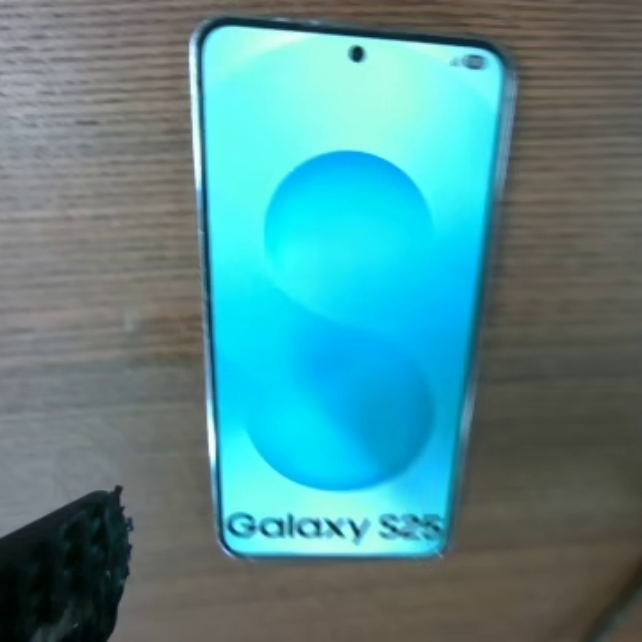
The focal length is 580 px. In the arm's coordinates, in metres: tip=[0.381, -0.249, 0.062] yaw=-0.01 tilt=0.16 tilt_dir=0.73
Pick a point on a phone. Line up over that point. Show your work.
Phone: pixel (353, 118)
Going straight down, the gripper lands at: (375, 364)
Offset right in the image ~ -0.005 m
Offset up in the image ~ 0.063 m
Image right, in the arm's axes = (cos(yaw), sin(yaw)) = (cos(-0.01), sin(-0.01)) = (1.000, -0.010)
Image up, in the arm's axes = (-sin(yaw), cos(yaw)) = (0.010, 1.000)
Move = offset right * image right + offset up * image up = -0.005 * (1.000, -0.010) + 0.063 * (0.010, 1.000) = (-0.004, 0.063) m
Goal = tip + move = (0.381, -0.249) + (-0.004, 0.063) = (0.377, -0.186) m
Length of the move = sqrt((-0.004)**2 + 0.063**2) = 0.063 m
Lined up to begin with (within 0.02 m)? 0.063 >= 0.02, so no
